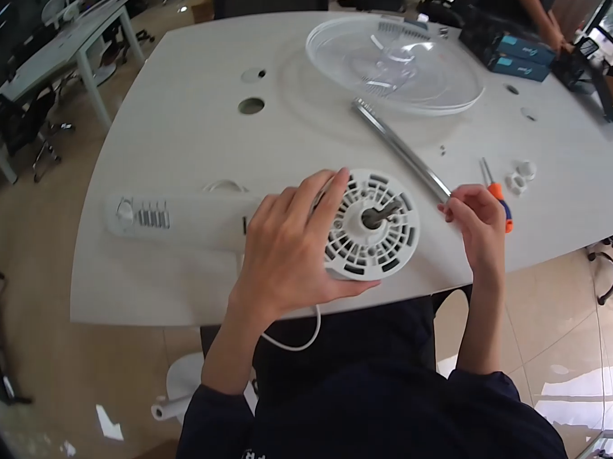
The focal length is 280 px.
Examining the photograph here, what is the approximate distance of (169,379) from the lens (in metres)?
0.867

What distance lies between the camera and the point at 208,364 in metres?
0.338

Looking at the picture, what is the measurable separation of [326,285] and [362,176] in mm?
120

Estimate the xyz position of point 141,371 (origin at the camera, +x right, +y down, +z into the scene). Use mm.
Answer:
(-850, 676, 1048)

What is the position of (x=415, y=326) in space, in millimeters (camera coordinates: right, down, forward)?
(203, 191, 483)

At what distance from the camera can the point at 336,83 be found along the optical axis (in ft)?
1.884

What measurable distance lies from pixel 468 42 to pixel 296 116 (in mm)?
693

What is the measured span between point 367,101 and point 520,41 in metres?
0.650

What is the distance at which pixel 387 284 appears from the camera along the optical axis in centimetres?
41.8

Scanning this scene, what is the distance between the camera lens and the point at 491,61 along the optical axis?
2.047 ft

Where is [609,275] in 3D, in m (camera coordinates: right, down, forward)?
(1.827, 0.327, 0.906)

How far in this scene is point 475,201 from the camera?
0.329 meters

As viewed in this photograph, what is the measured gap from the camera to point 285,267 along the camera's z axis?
251 millimetres

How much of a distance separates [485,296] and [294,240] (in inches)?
11.48

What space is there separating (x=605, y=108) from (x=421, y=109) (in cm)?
96.4

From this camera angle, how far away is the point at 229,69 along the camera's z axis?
61.7 cm

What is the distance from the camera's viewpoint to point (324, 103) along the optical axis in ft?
1.788
